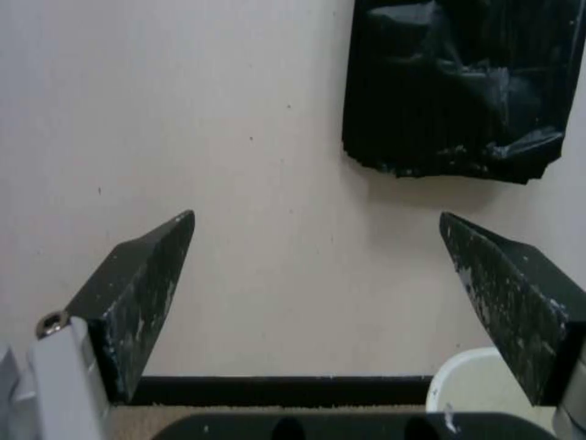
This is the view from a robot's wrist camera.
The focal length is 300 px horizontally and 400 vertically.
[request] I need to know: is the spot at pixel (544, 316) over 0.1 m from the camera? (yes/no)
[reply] No
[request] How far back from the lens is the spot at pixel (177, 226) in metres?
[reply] 0.107 m
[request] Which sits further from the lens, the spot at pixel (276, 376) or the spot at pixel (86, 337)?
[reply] The spot at pixel (276, 376)
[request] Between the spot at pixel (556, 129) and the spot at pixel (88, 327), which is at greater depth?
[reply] The spot at pixel (556, 129)
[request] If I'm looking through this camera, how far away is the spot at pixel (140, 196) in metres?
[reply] 0.525 m
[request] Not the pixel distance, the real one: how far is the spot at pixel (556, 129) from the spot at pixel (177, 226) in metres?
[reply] 0.554 m
